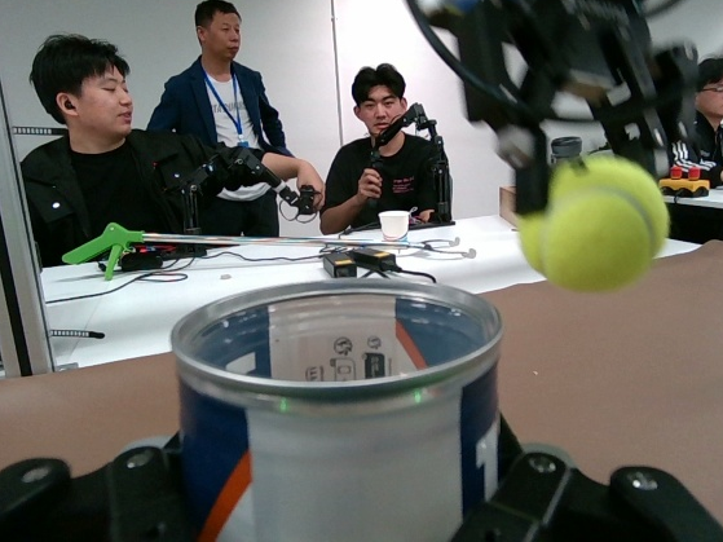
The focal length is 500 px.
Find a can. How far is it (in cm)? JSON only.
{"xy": [336, 413], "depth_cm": 8.6}
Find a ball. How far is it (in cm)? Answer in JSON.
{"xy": [595, 221], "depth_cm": 25.0}
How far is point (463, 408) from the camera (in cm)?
9.8
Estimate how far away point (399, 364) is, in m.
0.148
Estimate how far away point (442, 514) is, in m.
0.095
